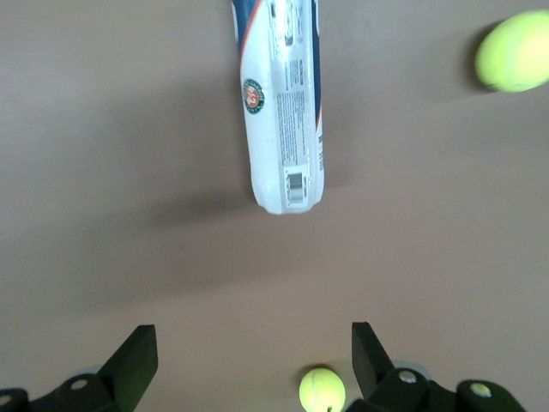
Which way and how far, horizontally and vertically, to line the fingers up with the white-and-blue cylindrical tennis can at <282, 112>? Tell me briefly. About 0.017 m right and 0.127 m up.
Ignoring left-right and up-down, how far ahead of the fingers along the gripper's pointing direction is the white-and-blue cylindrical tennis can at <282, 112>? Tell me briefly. About 0.142 m.
